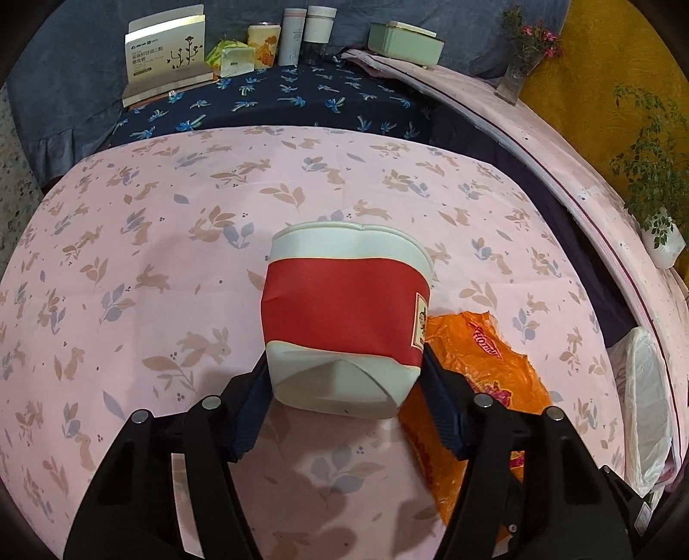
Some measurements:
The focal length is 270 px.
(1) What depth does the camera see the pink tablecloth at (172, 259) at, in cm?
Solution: about 14.4 centimetres
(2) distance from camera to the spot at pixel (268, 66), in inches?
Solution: about 20.1 inches
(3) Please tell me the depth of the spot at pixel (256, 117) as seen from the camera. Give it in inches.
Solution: about 13.8 inches
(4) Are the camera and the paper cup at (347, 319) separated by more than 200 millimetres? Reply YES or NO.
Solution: NO
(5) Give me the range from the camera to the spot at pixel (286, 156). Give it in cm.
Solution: about 21.9 centimetres
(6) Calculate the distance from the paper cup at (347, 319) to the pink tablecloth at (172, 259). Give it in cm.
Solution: about 12.2 centimetres
